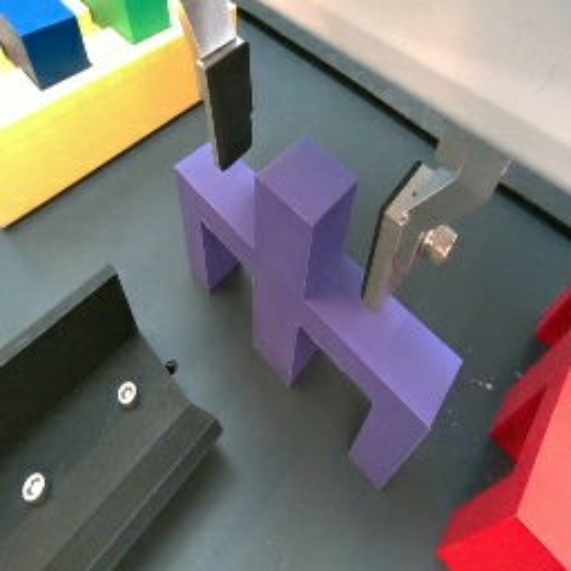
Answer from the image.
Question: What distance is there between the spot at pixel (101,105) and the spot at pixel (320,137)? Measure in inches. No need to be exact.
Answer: ~7 inches

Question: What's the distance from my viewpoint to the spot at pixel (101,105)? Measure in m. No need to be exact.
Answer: ~0.26 meters

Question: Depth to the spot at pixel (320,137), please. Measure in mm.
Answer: ~320 millimeters

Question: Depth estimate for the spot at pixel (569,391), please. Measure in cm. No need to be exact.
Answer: ~14 centimeters

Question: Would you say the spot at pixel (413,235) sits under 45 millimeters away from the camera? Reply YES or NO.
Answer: NO

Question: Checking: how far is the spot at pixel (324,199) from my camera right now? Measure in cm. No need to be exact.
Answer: ~13 centimeters

